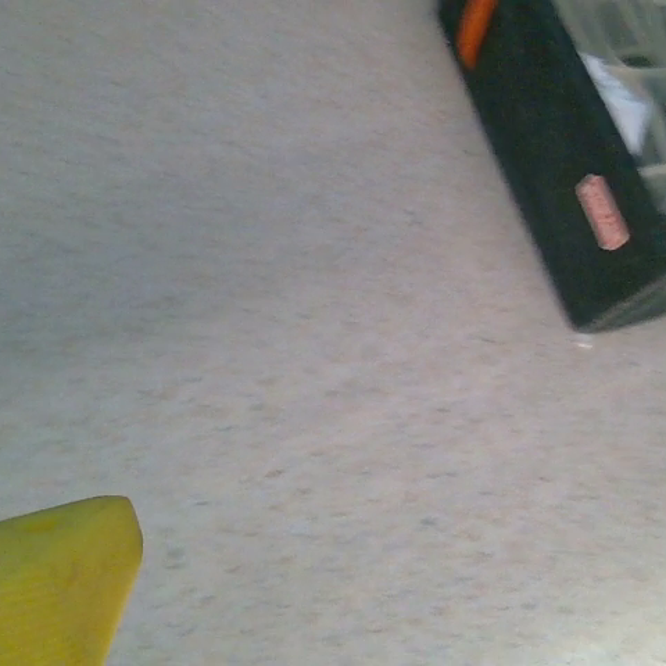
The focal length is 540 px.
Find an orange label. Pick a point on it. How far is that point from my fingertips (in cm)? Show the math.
Where the fingertips would meet: pixel (405, 530), depth ≈ 9.3 cm
Orange label: pixel (594, 193), depth ≈ 34.0 cm
Forward = object depth - fingertip depth = 34.0 - 9.3 = 24.7 cm
Right of the fingertips ≈ 12.3 cm
Down from the fingertips ≈ -12.2 cm
Distance = √(forward² + right² + down²) = √(24.7² + 12.3² + (-12.2)²) = 30.2 cm
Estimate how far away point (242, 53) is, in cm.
39.6
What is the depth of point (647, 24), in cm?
41.2
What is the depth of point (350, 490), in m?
0.307
